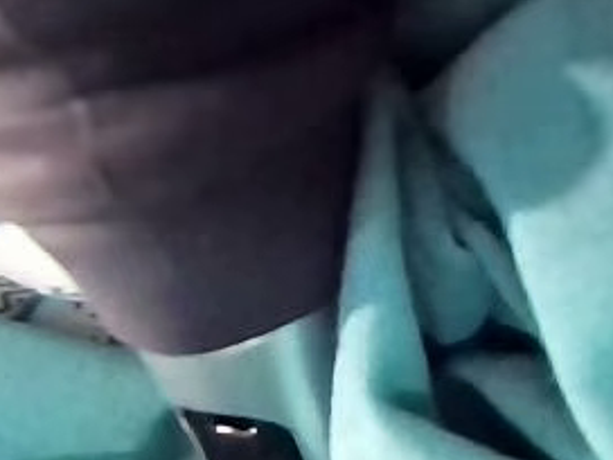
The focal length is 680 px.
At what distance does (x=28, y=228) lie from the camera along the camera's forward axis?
8.7 cm

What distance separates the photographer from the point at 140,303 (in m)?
0.10

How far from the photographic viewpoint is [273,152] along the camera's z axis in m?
0.08

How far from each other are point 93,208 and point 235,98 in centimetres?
2.2

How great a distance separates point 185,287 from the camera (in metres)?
0.10

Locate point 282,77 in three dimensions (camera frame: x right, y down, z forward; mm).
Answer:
(-2, -17, 75)

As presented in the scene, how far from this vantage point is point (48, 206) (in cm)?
8.2

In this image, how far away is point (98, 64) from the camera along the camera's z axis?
0.234ft

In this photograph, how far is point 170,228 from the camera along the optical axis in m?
0.09

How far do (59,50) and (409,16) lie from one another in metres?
0.04

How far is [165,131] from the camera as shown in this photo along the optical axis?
0.241 feet

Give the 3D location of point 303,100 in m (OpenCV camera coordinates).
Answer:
(0.000, -0.015, 0.077)

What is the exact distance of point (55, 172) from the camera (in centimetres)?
7.9

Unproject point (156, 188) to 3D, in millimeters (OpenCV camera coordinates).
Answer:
(-17, -5, 78)
